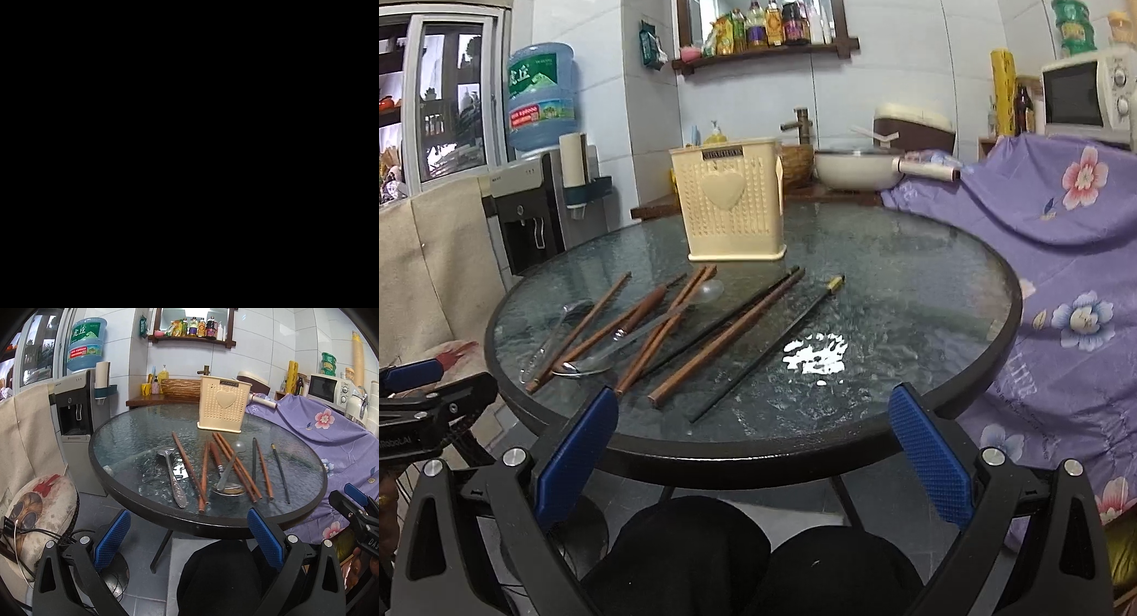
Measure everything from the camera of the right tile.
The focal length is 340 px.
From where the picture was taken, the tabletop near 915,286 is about 338mm away.
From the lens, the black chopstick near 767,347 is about 256mm away.
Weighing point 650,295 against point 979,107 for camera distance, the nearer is point 650,295.
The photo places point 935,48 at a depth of 907mm.
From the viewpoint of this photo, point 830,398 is 204mm away.
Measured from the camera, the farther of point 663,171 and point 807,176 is point 663,171.
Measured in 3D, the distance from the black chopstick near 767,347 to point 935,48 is 1438mm.
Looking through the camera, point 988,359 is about 210mm away.
